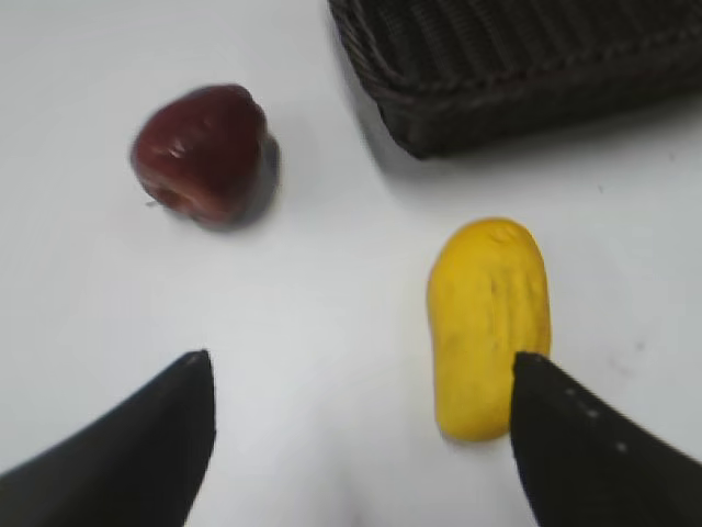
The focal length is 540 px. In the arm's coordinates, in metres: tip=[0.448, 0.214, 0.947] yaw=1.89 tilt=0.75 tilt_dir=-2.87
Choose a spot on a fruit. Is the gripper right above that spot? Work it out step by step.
Fruit: pixel (488, 290)
Where the gripper would land: (344, 440)
Error right in the picture ≈ 0.068 m
Error up in the picture ≈ 0.067 m
Picture right, in the arm's axes = (cos(yaw), sin(yaw)) = (cos(1.89), sin(1.89)) = (-0.314, 0.949)
Picture up, in the arm's axes = (-sin(yaw), cos(yaw)) = (-0.949, -0.314)
Move = error right × picture right + error up × picture up = 0.068 × (-0.314, 0.949) + 0.067 × (-0.949, -0.314) = (-0.085, 0.043) m
New position = tip + move = (0.448, 0.214) + (-0.085, 0.043) = (0.363, 0.257) m
Distance to move = √((-0.085)² + 0.043²) = 0.095 m
Lined up (within 0.02 m)? 0.095 ≥ 0.02, so no
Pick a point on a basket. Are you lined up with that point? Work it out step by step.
Basket: pixel (474, 60)
Where the gripper would land: (344, 440)
Error right in the picture ≈ 0.082 m
Error up in the picture ≈ 0.234 m
Picture right, in the arm's axes = (cos(yaw), sin(yaw)) = (cos(1.89), sin(1.89)) = (-0.314, 0.949)
Picture up, in the arm's axes = (-sin(yaw), cos(yaw)) = (-0.949, -0.314)
Move = error right × picture right + error up × picture up = 0.082 × (-0.314, 0.949) + 0.234 × (-0.949, -0.314) = (-0.248, 0.004) m
New position = tip + move = (0.448, 0.214) + (-0.248, 0.004) = (0.200, 0.218) m
Distance to move = √((-0.248)² + 0.004²) = 0.248 m
Lined up (within 0.02 m)? 0.248 ≥ 0.02, so no
